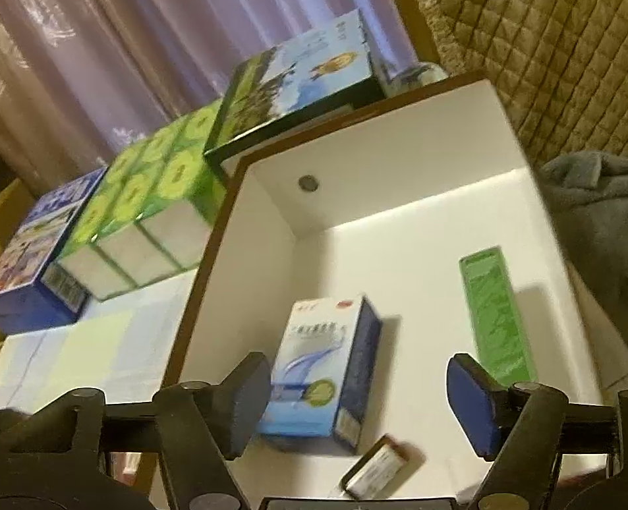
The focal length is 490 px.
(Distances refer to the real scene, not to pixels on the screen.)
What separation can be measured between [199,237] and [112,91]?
1.342m

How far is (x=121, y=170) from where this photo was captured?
71.9 cm

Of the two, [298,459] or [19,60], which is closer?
[298,459]

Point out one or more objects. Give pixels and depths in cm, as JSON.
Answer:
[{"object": "white box", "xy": [255, 251], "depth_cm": 44.5}, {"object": "blue-white carton", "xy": [322, 373], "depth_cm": 34.2}, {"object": "green carton", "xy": [495, 311], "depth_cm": 28.8}, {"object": "small dark packet", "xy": [380, 469], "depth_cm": 29.0}]

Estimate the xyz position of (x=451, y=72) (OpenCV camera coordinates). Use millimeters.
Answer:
(173, -235, 588)

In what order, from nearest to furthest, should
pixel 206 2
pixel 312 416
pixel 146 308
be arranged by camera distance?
pixel 312 416 → pixel 146 308 → pixel 206 2

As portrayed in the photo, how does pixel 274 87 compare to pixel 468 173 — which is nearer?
pixel 468 173

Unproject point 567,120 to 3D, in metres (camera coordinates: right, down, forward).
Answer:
(0.346, -0.186, 0.599)

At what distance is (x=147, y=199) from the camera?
0.582 m

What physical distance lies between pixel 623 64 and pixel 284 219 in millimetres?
489

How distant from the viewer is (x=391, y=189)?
1.566 feet

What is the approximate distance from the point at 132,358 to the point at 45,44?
150.8 centimetres

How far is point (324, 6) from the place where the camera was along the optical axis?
1332 millimetres

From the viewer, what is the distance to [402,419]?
33.2 cm

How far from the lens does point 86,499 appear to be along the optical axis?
5.6 cm

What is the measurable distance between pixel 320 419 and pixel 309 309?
0.102 metres

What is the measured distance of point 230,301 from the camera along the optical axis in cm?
38.7

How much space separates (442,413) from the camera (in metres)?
0.320
